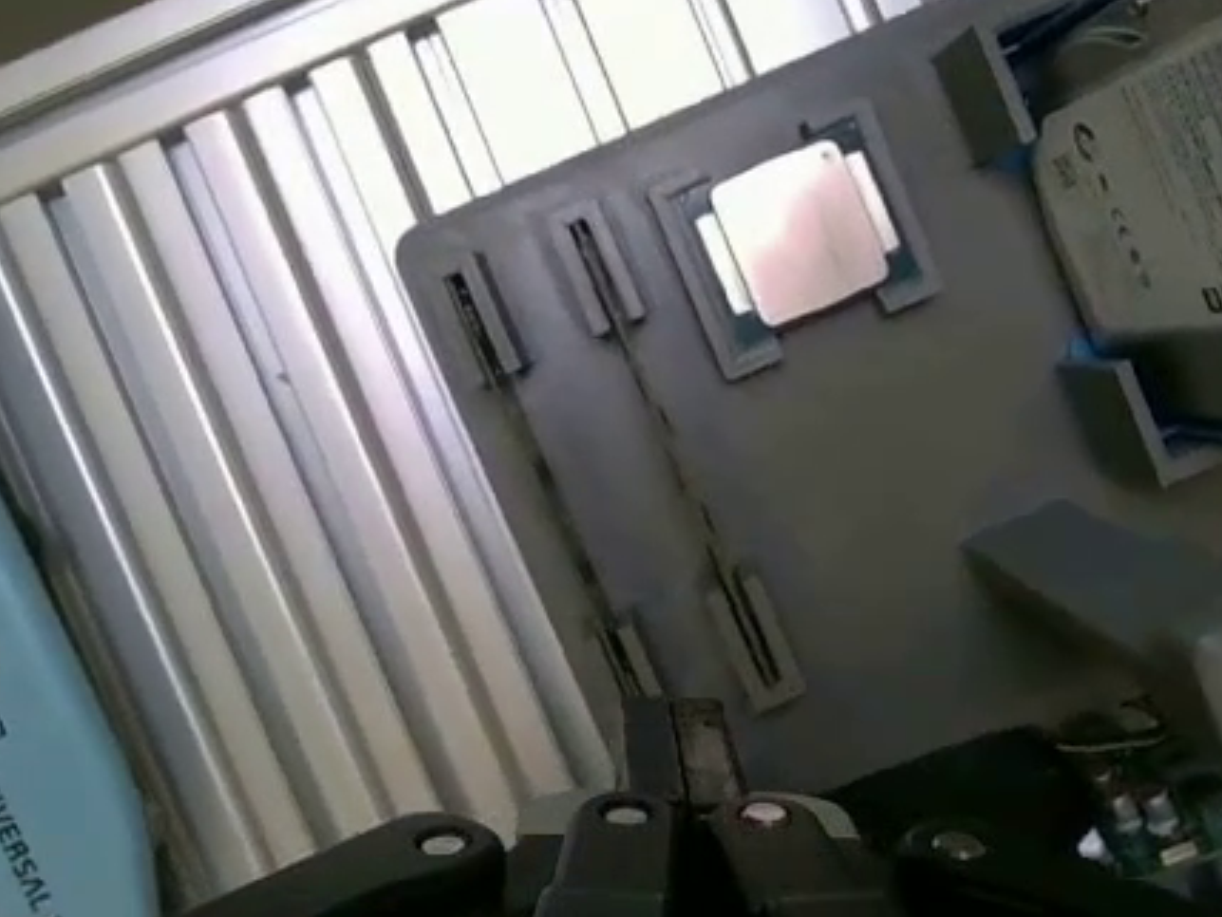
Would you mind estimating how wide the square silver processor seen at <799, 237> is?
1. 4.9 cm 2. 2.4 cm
1. 4.9 cm
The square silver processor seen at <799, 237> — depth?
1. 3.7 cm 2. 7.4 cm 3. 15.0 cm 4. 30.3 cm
4. 30.3 cm
